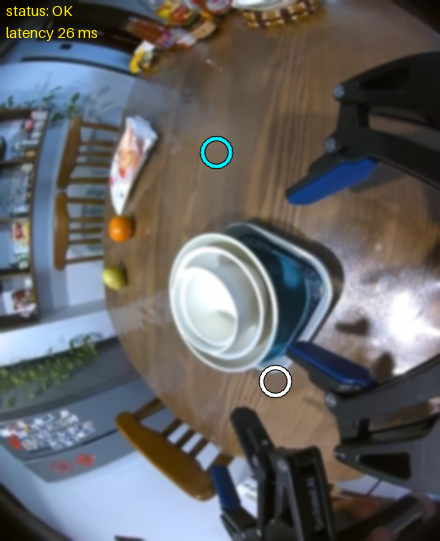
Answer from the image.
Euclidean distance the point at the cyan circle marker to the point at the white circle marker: 329 millimetres
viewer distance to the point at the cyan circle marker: 262 millimetres
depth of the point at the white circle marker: 249 millimetres
